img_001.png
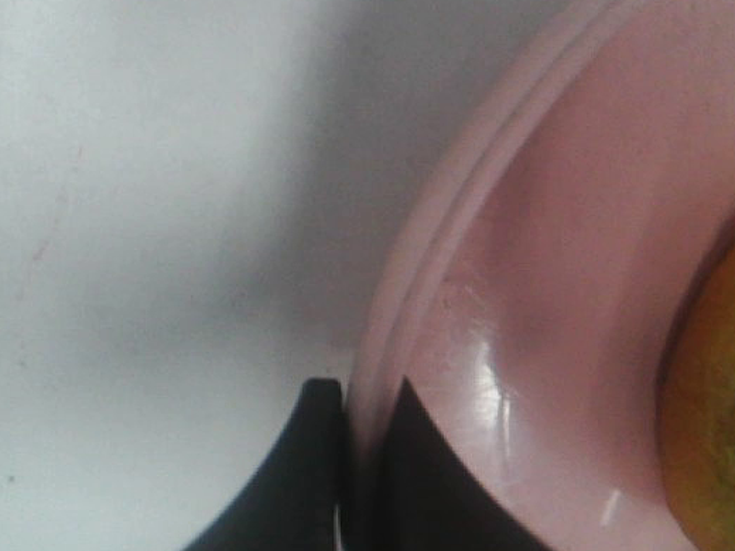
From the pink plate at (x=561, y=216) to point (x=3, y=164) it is 9.7 centimetres.
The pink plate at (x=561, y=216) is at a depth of 12.3 centimetres.
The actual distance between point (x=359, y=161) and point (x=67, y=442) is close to 8.0 centimetres.
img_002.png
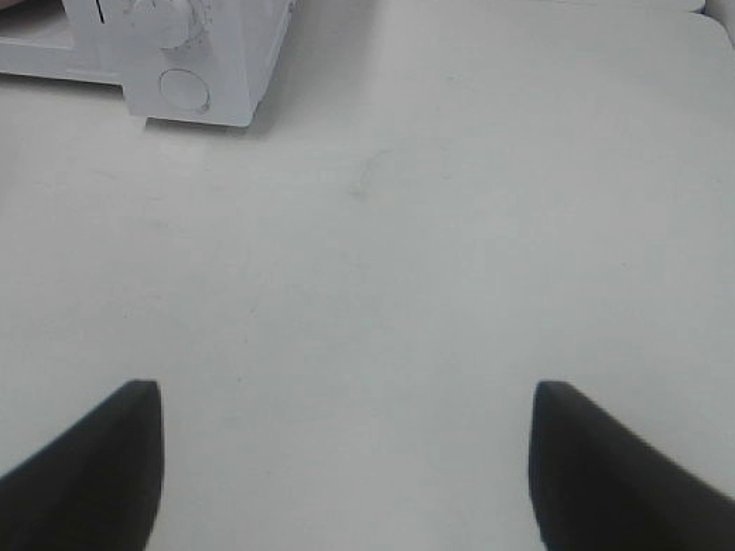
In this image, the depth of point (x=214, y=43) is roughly 46.4 centimetres.
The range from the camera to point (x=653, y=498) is 8.5 centimetres.
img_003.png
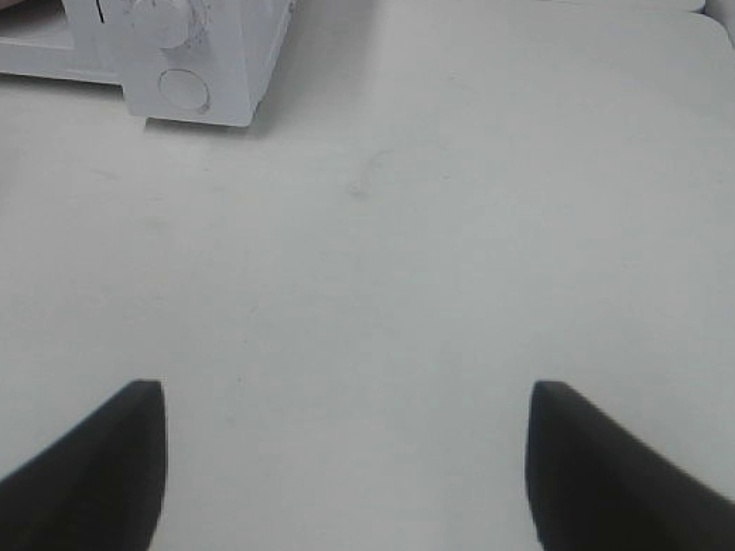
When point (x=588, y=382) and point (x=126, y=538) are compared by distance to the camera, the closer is point (x=126, y=538).
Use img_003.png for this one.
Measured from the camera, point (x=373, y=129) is 54.7 centimetres away.
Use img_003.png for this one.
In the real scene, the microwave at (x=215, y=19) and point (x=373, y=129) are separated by 15.1 centimetres, point to point.
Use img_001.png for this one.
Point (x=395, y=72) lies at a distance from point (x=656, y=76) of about 4.6 centimetres.
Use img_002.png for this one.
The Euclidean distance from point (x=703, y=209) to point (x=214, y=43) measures 35.9 centimetres.
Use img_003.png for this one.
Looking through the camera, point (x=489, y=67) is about 60.6 centimetres away.
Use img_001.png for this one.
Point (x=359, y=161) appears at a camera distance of 13.9 centimetres.
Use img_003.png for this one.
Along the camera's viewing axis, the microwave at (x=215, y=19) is 45.0 centimetres out.
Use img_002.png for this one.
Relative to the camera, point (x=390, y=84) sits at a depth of 58.6 centimetres.
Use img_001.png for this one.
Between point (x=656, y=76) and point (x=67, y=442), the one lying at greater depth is point (x=67, y=442).
